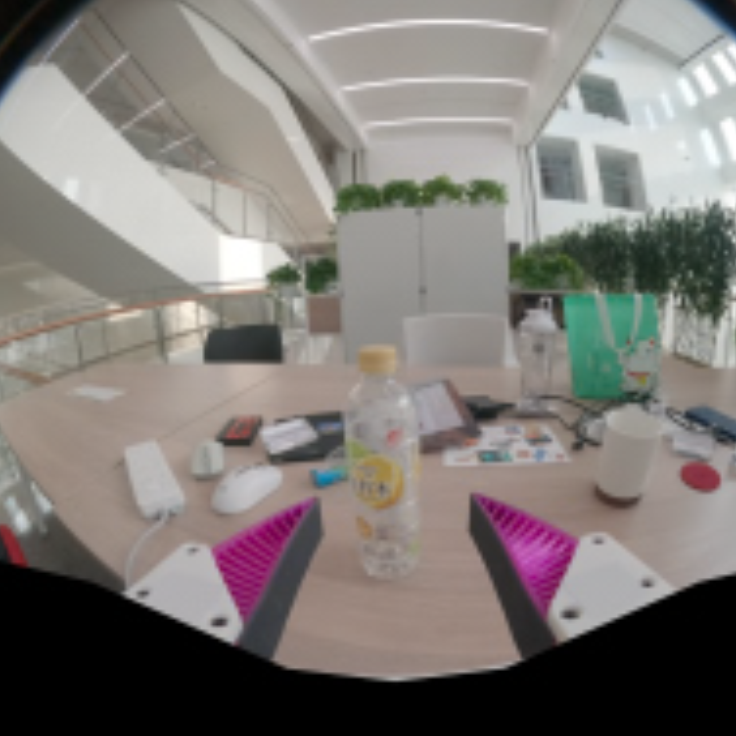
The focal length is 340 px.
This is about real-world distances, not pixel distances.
The spot at pixel (244, 413) is how far from the spot at pixel (597, 146)? Reply in plain English.
About 9.63 meters, straight-line.
The spot at pixel (366, 107) is how far from the spot at pixel (460, 146)? Reply in plain English.
About 2.71 meters, straight-line.
The spot at pixel (350, 256) is how far from the spot at pixel (373, 628)? Reply in plain English.
About 3.19 meters, straight-line.
Identify whichever of the spot at pixel (373, 628) and the spot at pixel (460, 146) lies farther from the camera. Reply in plain English.
That would be the spot at pixel (460, 146).
What's the distance from my viewpoint to the spot at pixel (413, 260)? Reply in plain English.
Close to 3.04 meters.
which one is more distant the spot at pixel (350, 256) or the spot at pixel (597, 146)
Reply in plain English.
the spot at pixel (597, 146)
